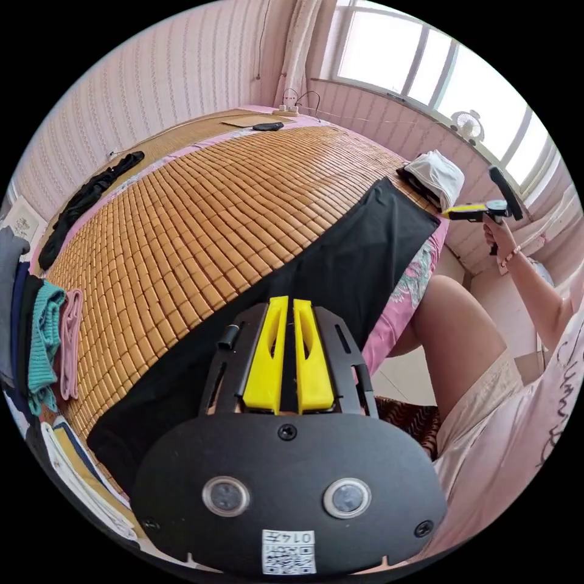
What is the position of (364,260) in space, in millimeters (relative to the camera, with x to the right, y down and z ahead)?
(155, -82, 351)

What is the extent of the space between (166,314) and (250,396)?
300 millimetres

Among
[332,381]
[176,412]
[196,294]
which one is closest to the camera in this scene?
[332,381]

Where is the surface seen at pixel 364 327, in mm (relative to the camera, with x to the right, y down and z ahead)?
(131, 55, 298)

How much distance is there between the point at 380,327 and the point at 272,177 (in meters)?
0.525

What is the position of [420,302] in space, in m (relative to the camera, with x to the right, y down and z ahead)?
(0.339, 0.011, 0.386)

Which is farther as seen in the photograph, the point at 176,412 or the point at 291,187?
the point at 291,187

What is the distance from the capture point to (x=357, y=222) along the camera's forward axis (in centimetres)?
40.6

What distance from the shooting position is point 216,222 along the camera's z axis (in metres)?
0.372

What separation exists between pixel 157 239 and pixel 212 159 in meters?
0.439

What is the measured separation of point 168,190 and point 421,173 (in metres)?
0.979

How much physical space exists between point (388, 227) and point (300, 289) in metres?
0.329

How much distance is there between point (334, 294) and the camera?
309mm

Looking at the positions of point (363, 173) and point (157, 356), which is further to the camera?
point (363, 173)

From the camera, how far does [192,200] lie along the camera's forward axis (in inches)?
15.64

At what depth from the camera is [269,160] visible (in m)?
0.511

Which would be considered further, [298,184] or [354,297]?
[298,184]

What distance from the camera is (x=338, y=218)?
1.334ft

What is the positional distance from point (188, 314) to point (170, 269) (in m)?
0.124

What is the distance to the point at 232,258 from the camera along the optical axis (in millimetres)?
331

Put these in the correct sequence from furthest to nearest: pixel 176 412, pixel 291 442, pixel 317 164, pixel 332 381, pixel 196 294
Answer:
pixel 317 164 > pixel 196 294 > pixel 176 412 > pixel 332 381 > pixel 291 442

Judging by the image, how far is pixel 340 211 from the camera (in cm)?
42.1

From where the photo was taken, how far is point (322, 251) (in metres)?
0.349
